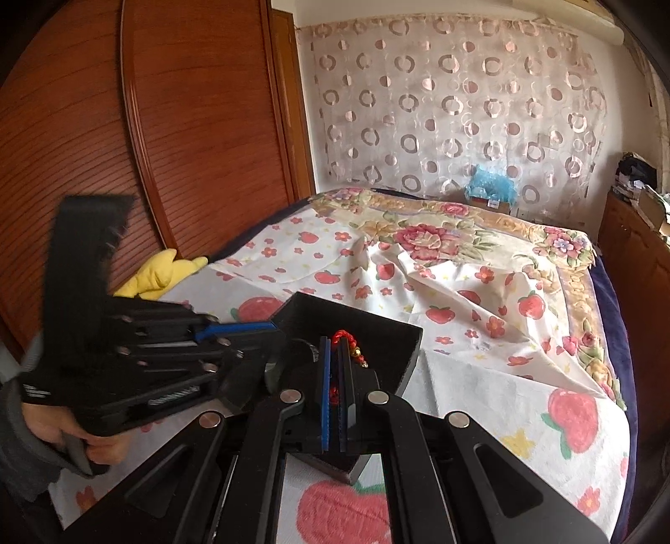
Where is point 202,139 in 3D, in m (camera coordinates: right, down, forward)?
(-0.493, -0.531, 0.764)

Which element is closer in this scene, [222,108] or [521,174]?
[222,108]

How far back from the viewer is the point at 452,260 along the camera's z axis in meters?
0.797

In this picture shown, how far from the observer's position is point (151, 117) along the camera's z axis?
55.2 cm

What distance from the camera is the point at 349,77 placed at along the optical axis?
151.7 centimetres

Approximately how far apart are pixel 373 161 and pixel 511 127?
1.127m

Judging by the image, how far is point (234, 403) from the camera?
163mm

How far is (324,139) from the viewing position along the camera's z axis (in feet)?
6.452

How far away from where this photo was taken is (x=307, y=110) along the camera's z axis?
184.6 centimetres

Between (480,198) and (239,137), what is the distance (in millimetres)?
1507

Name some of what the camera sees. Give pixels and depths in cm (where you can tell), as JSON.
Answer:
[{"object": "wooden wardrobe", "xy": [167, 125], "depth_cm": 62.1}, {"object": "red beaded bracelet", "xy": [349, 340]}, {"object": "yellow plush toy", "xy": [163, 271], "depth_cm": 53.9}]

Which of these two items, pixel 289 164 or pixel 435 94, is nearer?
pixel 289 164

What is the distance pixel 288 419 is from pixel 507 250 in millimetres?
1039

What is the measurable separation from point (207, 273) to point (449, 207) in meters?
1.110

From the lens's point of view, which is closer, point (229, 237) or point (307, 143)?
point (229, 237)

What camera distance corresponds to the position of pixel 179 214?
0.787 m

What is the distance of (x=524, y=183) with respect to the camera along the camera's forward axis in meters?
1.342

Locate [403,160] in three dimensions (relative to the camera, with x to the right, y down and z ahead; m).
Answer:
(0.528, -0.924, 1.764)
